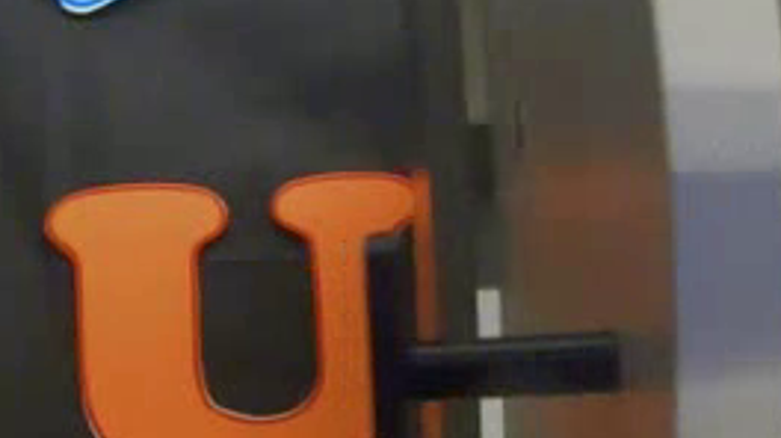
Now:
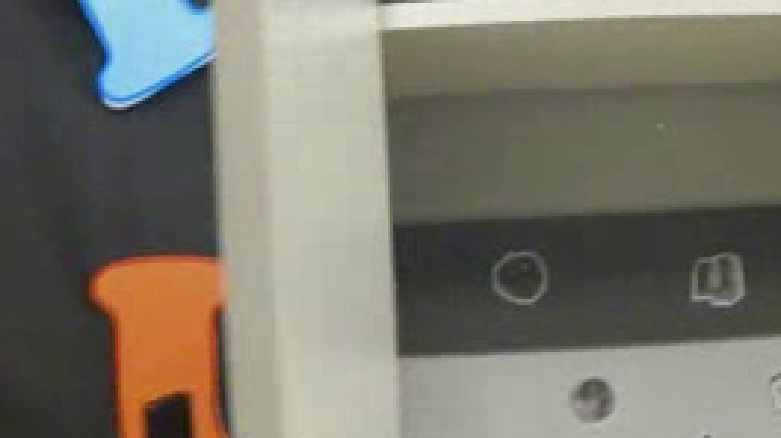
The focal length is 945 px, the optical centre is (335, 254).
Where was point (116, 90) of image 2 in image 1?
out of view
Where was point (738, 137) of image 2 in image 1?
out of view
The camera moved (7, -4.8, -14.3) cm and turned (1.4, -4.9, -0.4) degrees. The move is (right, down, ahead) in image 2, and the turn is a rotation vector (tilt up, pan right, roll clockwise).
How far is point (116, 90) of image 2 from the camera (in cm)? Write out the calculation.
Same point in image 1: out of view, so can't triangulate
Estimated depth ≈ 94.5 cm
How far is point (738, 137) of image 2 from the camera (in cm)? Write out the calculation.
Same point in image 1: out of view, so can't triangulate
Estimated depth ≈ 69.4 cm
